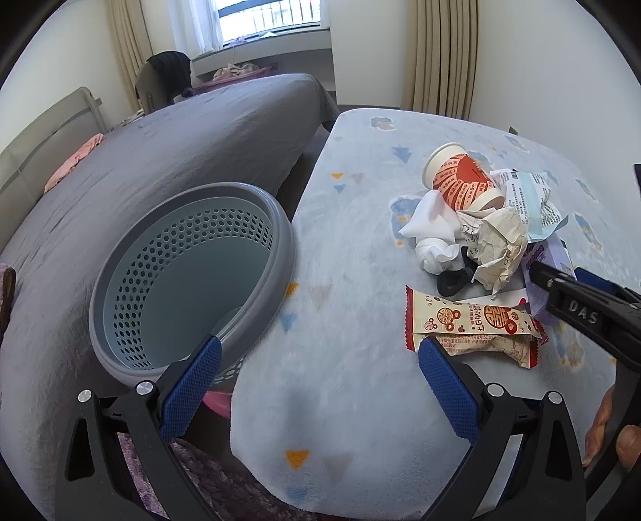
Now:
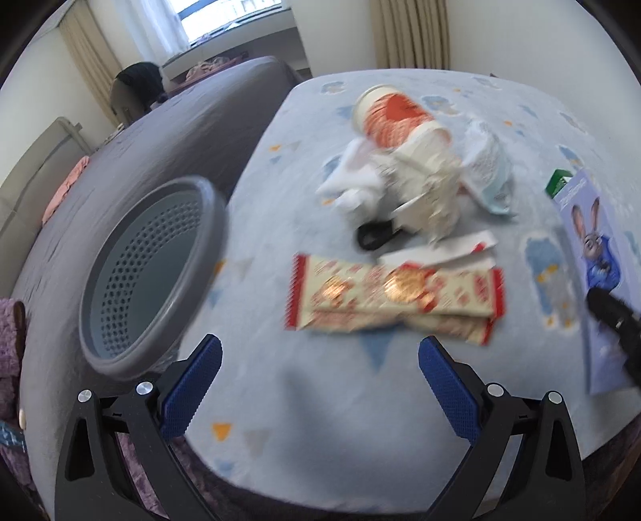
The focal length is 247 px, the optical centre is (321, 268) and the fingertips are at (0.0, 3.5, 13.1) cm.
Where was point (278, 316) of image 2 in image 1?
[363, 347]
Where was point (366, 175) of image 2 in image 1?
[442, 227]
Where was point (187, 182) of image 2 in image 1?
[244, 188]
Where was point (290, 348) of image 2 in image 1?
[375, 379]
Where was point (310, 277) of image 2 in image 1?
[420, 307]
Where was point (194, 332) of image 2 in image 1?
[261, 353]
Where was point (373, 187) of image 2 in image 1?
[449, 240]
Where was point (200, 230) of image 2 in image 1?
[274, 246]
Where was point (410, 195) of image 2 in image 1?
[487, 255]
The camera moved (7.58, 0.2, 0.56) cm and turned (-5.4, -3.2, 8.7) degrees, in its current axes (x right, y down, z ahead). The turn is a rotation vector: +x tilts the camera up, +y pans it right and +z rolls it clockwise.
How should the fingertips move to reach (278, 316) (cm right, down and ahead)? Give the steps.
In image 1: (363, 347)
Lens distortion: small
Without the rotation = (363, 347) rotated by (5.4, 3.2, -8.7) degrees = (386, 315)
Shift in x = 386 - 278 = 108 px
Pixels from centre = 386 - 321 = 65 px
Depth = (focal length * move right - pixels from centre * move ahead) / shift = (247 * 7.58 - 65 * 0.56) / 108 = (1872.26 - 36.4) / 108 = 1835.86 / 108 = 17.0 cm
Right of the camera = (x - centre x) * depth / focal length = (278 - 321) * 17.0 / 247 = -3.0 cm
Down from the camera = (y - centre y) * depth / focal length = (316 - 268) * 17.0 / 247 = 3.3 cm
Offset = (right, down, depth) - fingertips = (-3.0, 3.3, 17.0) - (0.0, 3.5, 13.1) = (-3.0, -0.2, 3.9) cm
Between the fingers? no
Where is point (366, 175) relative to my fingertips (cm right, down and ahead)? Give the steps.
In image 1: (442, 227)
Lens distortion: too large to triangulate
Depth ≈ 18.0 cm
Right of the camera ≈ 3.5 cm
Down from the camera ≈ -7.3 cm
Offset = (right, down, depth) - fingertips = (3.5, -7.3, 18.0) - (0.0, 3.5, 13.1) = (3.5, -10.8, 4.9) cm
Between the fingers? no
